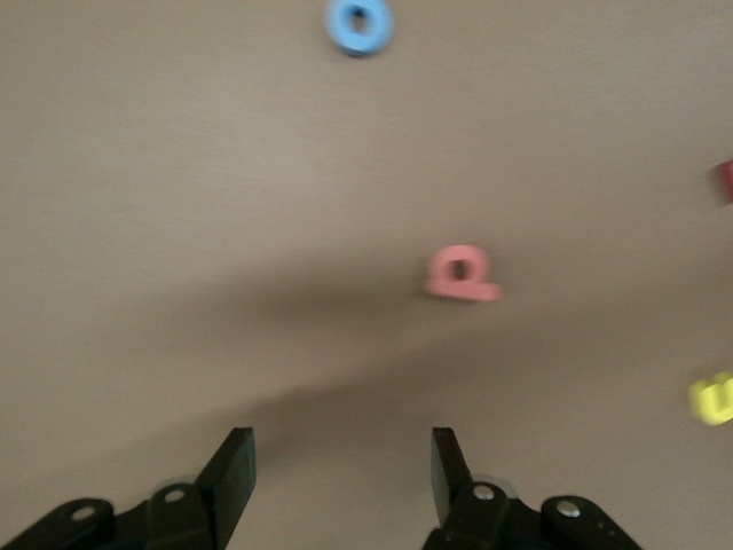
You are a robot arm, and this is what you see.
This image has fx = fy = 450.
The camera sees pixel x=131, y=36 at a depth of 7.0 in.
For pixel x=62, y=455 versus pixel x=663, y=256, closer to the camera is pixel x=62, y=455.
The z-distance from the camera to pixel x=499, y=191 is 8.3 in.
Pixel x=58, y=160 lies at roughly 7.1 in from the camera.
